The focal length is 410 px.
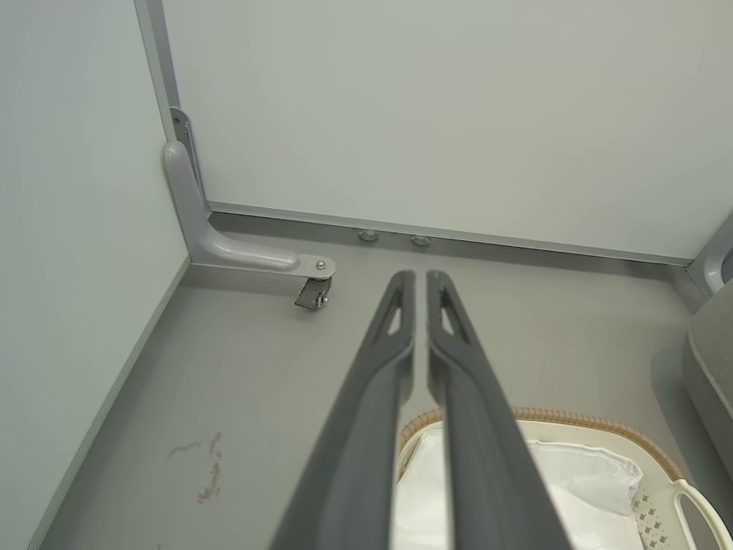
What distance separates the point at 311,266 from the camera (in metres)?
0.623

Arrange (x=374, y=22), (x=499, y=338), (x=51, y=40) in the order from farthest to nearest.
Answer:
1. (x=499, y=338)
2. (x=374, y=22)
3. (x=51, y=40)

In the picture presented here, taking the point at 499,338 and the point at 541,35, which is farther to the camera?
the point at 499,338

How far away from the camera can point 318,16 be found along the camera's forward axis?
485 mm

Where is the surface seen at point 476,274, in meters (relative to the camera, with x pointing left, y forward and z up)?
(-0.213, 0.749, 0.002)

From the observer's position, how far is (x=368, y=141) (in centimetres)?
59.8

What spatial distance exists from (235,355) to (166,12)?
0.449m

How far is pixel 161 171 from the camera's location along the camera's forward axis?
48.7 cm

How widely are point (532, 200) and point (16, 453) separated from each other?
692 mm

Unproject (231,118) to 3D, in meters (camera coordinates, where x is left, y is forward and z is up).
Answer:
(0.191, 0.587, 0.226)

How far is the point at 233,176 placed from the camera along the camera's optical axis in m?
0.657

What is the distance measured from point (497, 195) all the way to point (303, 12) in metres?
0.390

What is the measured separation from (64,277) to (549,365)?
2.027ft

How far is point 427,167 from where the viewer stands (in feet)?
2.046

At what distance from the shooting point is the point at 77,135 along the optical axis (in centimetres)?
34.3

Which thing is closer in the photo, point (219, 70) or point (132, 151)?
point (132, 151)

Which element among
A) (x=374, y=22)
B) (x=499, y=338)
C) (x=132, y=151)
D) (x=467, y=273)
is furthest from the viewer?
(x=467, y=273)

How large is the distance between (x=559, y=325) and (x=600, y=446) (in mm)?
304

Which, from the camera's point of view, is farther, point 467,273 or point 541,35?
point 467,273

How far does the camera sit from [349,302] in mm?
674

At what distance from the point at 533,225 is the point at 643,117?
0.776 ft

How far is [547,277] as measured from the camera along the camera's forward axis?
0.758 m

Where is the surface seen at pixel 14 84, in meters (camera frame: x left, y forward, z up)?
(0.234, 0.275, 0.127)
